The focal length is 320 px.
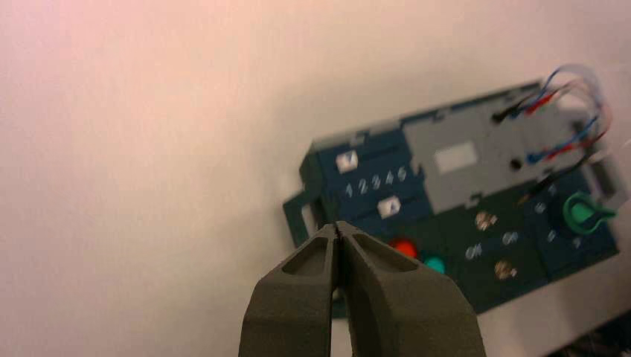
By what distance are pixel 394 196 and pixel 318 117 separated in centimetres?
15.2

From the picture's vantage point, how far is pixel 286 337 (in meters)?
0.068

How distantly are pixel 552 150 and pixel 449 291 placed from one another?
379mm

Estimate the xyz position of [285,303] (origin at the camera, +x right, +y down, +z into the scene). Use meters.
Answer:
(-0.007, 0.028, 0.073)

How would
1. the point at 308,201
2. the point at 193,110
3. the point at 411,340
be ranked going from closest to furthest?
the point at 411,340 → the point at 308,201 → the point at 193,110

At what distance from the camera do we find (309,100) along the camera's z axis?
1.382ft

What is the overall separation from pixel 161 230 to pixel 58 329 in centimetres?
14.2

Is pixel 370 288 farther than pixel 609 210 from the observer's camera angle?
No

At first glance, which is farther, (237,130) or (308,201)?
(237,130)

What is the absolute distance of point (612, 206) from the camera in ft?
1.205

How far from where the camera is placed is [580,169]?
369 millimetres

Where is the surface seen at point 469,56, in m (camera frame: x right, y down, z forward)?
(0.225, -0.179, 0.465)

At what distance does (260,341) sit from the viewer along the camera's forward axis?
0.223 ft

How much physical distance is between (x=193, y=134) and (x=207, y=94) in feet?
0.182

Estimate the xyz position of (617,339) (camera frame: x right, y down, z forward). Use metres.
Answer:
(0.383, 0.203, 0.406)

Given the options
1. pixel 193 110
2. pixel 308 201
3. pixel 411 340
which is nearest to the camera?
pixel 411 340

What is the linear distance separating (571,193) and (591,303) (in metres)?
0.166

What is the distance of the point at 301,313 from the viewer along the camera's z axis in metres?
0.070

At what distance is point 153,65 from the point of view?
403 mm

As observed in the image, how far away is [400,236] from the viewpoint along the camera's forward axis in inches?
12.74

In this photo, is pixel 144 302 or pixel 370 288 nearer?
pixel 370 288

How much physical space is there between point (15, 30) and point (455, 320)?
21.71 inches

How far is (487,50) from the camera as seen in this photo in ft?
1.544
